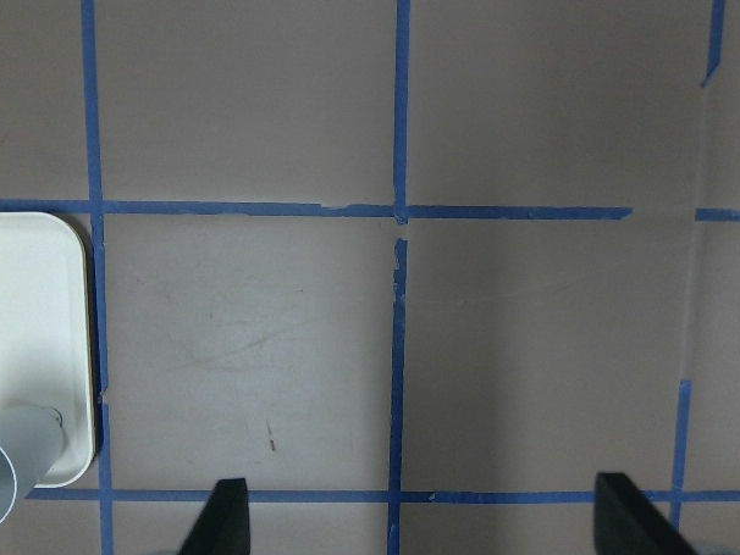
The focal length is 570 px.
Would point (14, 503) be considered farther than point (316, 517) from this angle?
No

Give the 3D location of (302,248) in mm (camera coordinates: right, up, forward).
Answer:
(-54, 23, 450)

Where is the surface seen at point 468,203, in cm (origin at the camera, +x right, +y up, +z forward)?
(7.8, 5.9, 44.8)

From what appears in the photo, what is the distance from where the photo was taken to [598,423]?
18.48 inches

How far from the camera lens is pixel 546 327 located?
0.460 meters

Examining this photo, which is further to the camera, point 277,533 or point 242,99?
point 277,533

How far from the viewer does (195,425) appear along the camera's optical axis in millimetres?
465

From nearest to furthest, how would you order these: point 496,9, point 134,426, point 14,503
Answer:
point 14,503
point 496,9
point 134,426

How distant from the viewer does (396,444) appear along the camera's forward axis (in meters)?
0.469

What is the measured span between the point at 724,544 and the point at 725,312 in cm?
20.4

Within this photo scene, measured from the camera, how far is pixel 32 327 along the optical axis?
0.451 meters

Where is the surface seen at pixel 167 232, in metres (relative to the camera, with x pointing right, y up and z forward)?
(-0.159, 0.036, 0.448)

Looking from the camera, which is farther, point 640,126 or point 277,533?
point 277,533

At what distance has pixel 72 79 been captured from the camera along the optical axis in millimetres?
434

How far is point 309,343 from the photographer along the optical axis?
459mm

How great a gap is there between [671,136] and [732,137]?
0.050 meters

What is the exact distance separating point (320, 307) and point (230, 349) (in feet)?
0.265

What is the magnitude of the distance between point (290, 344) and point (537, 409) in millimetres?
211

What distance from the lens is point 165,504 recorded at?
0.472 m

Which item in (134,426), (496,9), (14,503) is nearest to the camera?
(14,503)

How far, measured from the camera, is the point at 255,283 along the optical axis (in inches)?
17.82

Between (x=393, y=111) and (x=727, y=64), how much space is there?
263 mm

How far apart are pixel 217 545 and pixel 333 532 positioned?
39.3 cm
